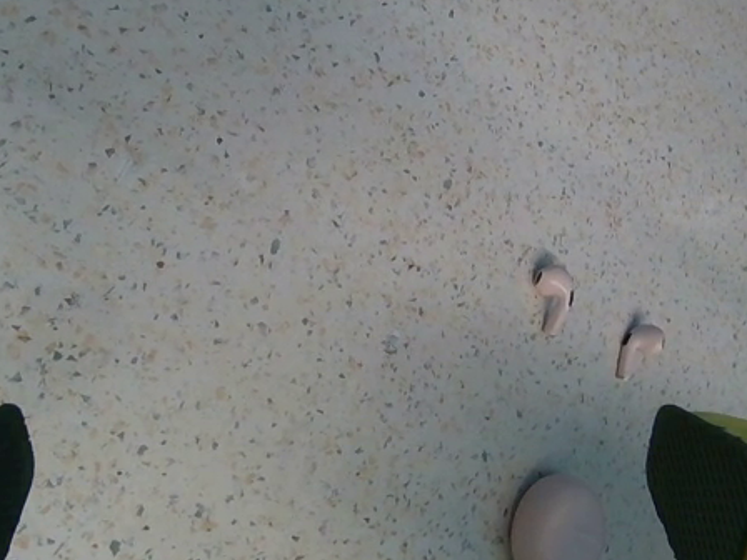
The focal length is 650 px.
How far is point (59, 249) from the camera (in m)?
0.190
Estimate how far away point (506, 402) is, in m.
0.287
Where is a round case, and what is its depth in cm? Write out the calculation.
Pixel: (557, 534)
Opposite edges: (510, 511), (601, 553)
Span in pixels = sqrt((601 - 510)^2 + (553 - 511)^2) = 100 px
Actual span: about 4.6 cm
Depth = focal length * actual span / span in pixels = 650 * 4.6 / 100 = 29.9 cm
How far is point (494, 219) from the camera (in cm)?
28.8
